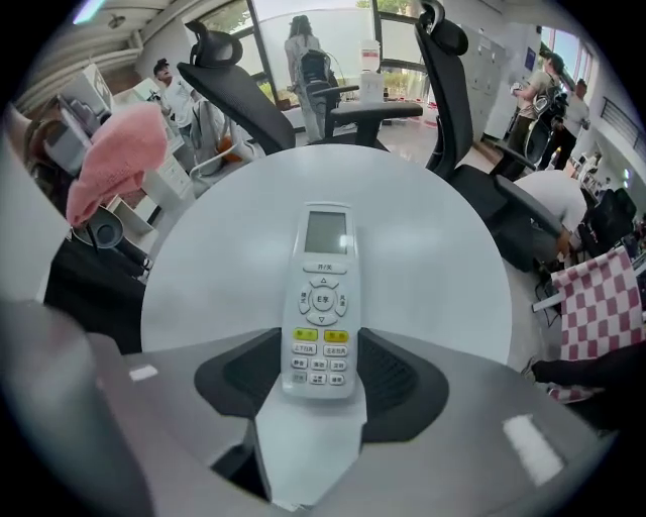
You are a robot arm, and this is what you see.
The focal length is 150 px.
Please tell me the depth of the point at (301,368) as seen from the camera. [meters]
roughly 0.082 meters
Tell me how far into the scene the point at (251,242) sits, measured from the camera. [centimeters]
roughly 17.2 centimeters
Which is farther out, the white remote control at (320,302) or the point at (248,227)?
the point at (248,227)
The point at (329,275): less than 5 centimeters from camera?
no
